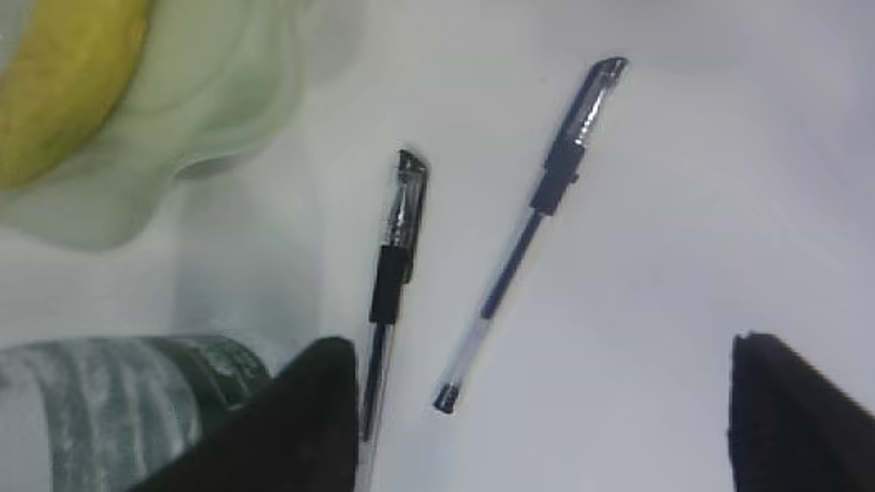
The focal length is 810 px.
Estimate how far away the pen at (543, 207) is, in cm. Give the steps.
True size ≈ 15.0 cm
Edges: (447, 412), (613, 58)
Apparent size = √((613 - 447)² + (412 - 58)²) = 391 px
Distance from the camera = focal length × true size / apparent size = 810 × 15.0 / 391 = 31.1 cm
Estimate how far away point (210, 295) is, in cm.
33.3
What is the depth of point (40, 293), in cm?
34.5
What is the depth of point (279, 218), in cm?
33.5
